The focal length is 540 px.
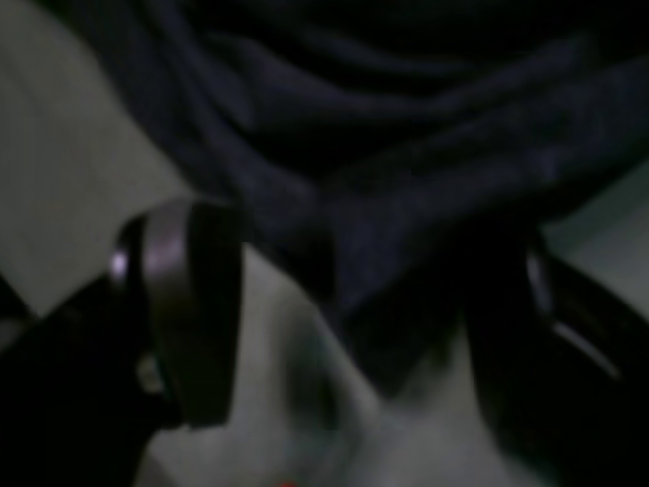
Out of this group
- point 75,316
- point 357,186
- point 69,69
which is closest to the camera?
point 75,316

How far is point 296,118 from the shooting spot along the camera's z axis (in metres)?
0.115

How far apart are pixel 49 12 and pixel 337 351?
0.527 ft

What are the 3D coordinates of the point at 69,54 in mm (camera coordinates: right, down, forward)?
(-88, -65, 196)

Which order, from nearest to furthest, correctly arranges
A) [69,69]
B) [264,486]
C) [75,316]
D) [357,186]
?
[75,316] → [357,186] → [264,486] → [69,69]

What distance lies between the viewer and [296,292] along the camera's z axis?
14.6 cm

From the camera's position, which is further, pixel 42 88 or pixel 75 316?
pixel 42 88

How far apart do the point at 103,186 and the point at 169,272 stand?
12.6cm

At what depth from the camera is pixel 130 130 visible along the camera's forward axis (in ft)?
0.592

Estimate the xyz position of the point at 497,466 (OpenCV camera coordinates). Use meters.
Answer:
(0.040, 0.051, 0.118)

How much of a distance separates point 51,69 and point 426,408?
0.177 m

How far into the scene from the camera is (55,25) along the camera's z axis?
199 millimetres

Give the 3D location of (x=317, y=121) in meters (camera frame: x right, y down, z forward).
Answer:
(-0.001, -0.025, 0.113)

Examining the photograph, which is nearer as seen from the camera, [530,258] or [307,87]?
[530,258]

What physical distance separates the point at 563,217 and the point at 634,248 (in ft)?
0.050

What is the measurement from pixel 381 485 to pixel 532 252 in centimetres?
8.5

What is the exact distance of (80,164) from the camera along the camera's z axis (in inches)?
7.76

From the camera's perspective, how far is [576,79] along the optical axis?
90 millimetres

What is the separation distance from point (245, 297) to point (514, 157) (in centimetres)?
8.9

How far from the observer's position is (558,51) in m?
0.092

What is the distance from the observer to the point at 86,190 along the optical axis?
0.643ft

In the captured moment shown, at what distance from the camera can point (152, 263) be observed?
8.0 centimetres

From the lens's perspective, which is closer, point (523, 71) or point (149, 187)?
point (523, 71)
